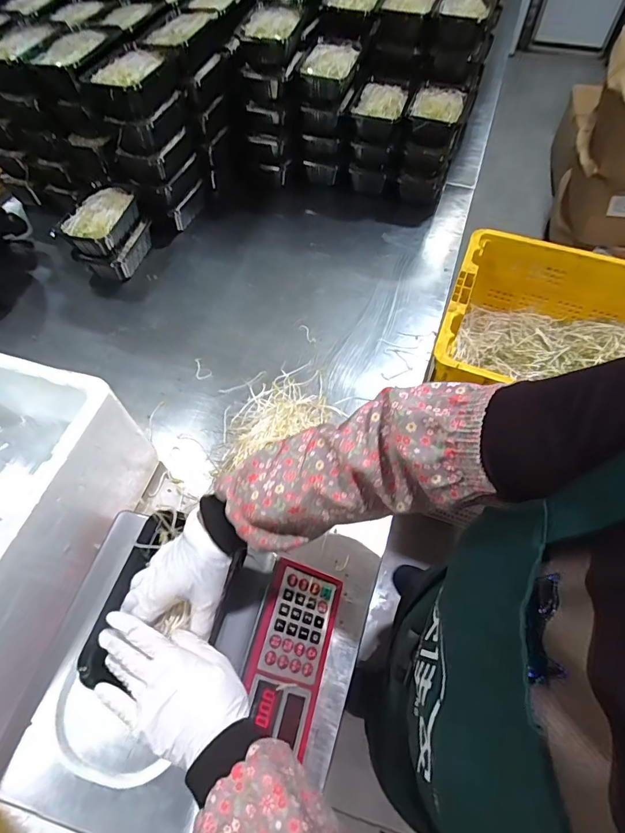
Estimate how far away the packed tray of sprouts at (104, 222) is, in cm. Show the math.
Edge pixels: (132, 194), (78, 250)
Actual span ≈ 15.8 cm
Apparent span = sqrt((132 - 78)^2 + (250 - 194)^2) = 78 px
Focal length ≈ 430 px
Distance from the camera = focal length * actual span / apparent span = 430 * 15.8 / 78 = 87.1 cm
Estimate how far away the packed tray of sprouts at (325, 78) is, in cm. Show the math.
Edge pixels: (327, 41), (327, 107)
Actual span ≈ 14.4 cm
Apparent span = 107 - 41 = 66 px
Distance from the camera = focal length * actual span / apparent span = 430 * 14.4 / 66 = 93.8 cm
